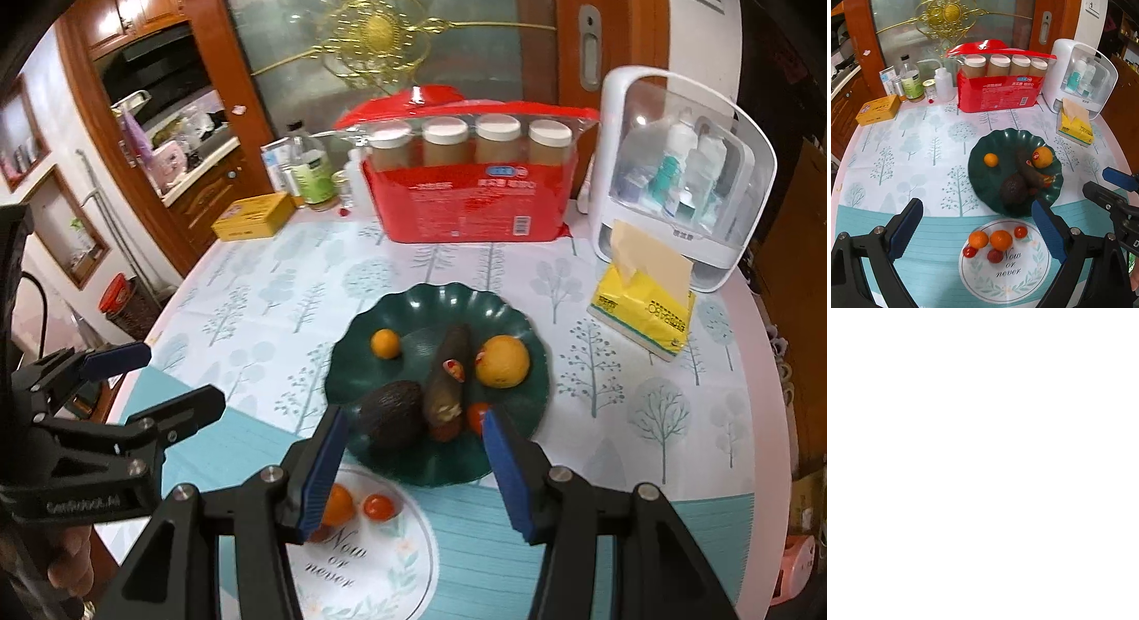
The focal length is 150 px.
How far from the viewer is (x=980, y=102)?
0.434m

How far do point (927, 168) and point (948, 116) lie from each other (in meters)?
0.198

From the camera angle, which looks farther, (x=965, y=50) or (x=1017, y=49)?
(x=1017, y=49)

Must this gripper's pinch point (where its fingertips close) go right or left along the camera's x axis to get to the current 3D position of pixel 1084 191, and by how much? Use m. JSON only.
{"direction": "right", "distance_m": 0.117}

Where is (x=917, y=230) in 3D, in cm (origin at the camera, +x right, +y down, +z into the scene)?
(-14.8, 17.1, 26.6)

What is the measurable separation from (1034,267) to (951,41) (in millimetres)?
742

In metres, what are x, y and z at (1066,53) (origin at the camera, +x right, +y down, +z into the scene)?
(0.254, -0.307, 0.315)

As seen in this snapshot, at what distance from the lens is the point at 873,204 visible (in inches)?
11.14

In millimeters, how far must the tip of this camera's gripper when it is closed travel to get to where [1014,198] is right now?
169

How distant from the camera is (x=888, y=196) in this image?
30.1 centimetres

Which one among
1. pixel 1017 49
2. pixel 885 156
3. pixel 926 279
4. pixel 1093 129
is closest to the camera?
pixel 926 279

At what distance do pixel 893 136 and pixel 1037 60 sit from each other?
516mm

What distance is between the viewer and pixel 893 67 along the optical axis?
43.6cm

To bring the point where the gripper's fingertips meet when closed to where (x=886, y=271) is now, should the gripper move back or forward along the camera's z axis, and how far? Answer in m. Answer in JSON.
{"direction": "back", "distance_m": 0.092}

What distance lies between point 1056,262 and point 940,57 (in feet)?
2.548

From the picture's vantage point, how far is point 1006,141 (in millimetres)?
402

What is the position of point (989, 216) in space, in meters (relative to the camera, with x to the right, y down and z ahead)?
(0.011, 0.138, 0.300)

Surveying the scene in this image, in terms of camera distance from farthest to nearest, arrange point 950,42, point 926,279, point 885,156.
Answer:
point 950,42, point 885,156, point 926,279

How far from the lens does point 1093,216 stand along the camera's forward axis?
298mm

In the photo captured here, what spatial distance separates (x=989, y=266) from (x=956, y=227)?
11.5cm

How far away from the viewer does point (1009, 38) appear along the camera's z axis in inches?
17.99

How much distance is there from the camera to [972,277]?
0.220m

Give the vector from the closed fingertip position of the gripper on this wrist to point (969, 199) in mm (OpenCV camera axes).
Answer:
(-25, 63, 190)

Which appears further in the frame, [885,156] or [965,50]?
[885,156]

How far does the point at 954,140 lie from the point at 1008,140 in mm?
153

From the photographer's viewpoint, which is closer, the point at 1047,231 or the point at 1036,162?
the point at 1047,231

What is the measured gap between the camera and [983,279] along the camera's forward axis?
21.8 centimetres
